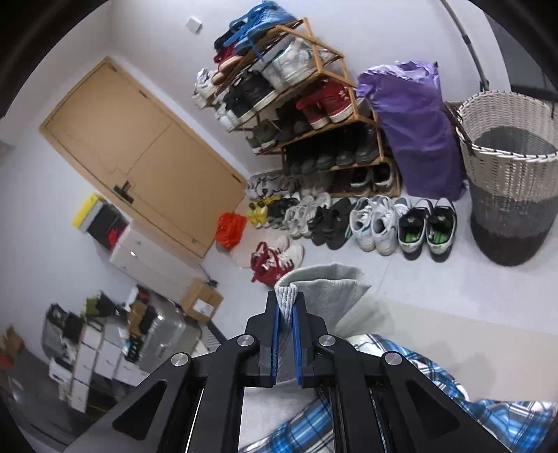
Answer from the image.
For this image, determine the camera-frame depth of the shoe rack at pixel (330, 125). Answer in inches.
28.9 inches.
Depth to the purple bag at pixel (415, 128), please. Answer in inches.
21.1 inches.
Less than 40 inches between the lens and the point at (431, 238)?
Yes.
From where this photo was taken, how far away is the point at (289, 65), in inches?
20.7 inches.
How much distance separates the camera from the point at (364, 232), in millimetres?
803 millimetres.
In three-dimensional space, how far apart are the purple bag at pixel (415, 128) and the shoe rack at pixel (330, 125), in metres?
0.329 metres.
